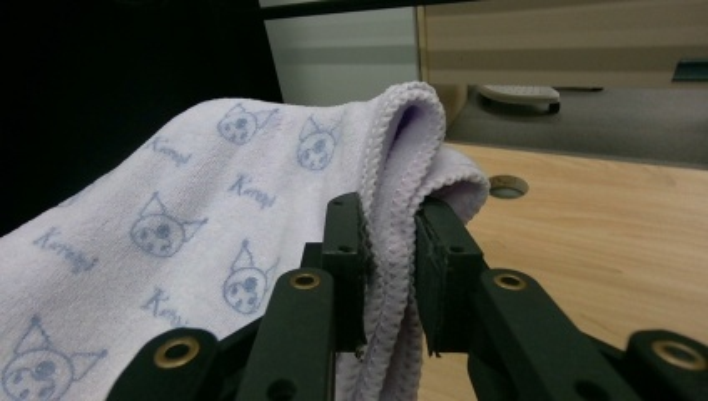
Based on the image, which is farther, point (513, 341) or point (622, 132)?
point (622, 132)

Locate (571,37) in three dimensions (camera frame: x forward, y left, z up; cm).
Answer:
(114.4, -69.5, 51.6)

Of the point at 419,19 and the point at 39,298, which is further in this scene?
the point at 419,19

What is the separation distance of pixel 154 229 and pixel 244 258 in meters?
0.042

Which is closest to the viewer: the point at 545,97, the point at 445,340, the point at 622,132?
the point at 445,340

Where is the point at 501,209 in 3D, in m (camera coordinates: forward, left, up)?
(0.386, -0.158, -0.010)

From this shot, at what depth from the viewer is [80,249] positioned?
124 millimetres

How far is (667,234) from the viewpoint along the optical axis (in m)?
0.322

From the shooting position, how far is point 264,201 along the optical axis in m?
0.140

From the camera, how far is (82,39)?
0.978 metres

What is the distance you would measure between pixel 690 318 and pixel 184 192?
1.119ft

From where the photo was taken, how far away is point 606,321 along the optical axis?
0.267m

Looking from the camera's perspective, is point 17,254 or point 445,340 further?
point 17,254

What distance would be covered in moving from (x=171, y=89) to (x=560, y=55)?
1300mm

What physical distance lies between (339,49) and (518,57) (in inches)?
27.27

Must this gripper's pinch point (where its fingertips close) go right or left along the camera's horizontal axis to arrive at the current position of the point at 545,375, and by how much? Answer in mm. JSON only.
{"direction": "right", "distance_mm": 17}

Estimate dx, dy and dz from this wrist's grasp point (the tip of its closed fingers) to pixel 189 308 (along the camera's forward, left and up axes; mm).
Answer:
(4, 61, -28)

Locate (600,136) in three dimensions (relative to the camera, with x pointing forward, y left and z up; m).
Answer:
(1.487, -1.019, 0.264)

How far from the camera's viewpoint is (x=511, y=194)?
0.404m

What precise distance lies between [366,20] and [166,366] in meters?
1.524

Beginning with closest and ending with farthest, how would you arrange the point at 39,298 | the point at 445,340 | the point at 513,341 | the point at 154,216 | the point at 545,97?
the point at 513,341 < the point at 445,340 < the point at 39,298 < the point at 154,216 < the point at 545,97

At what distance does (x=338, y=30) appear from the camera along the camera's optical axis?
1.464m

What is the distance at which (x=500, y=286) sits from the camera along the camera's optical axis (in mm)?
68

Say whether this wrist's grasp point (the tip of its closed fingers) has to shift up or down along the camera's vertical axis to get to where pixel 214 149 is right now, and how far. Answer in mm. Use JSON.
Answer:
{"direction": "up", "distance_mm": 29}

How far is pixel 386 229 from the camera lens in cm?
9.3

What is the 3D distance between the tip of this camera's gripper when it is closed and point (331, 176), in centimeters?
2.4
